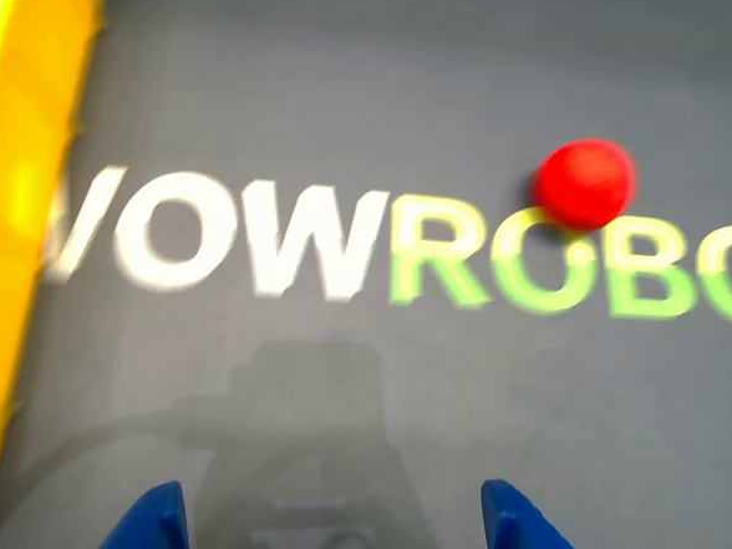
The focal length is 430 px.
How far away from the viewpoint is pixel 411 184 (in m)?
0.180

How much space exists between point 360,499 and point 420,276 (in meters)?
0.081

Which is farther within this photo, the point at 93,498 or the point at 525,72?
the point at 525,72

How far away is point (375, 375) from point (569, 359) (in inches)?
2.93

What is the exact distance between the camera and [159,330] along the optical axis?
0.150 metres

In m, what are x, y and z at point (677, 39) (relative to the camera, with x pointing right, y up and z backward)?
(0.162, 0.123, -0.227)

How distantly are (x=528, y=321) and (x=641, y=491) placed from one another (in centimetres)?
6.9

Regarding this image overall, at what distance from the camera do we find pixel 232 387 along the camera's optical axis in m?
0.147

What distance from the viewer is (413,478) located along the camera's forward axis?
0.146m

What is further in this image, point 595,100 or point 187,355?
point 595,100

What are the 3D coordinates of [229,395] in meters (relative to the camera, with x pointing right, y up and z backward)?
(-0.047, -0.041, -0.146)

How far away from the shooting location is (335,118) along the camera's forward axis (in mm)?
184

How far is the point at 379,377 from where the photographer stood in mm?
155

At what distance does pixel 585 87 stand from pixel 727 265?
101 millimetres

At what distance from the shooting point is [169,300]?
0.503ft

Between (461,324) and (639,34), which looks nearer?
(461,324)

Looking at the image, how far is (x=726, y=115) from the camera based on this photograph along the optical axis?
0.215 m

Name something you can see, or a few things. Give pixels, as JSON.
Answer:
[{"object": "red ball", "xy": [586, 183]}]
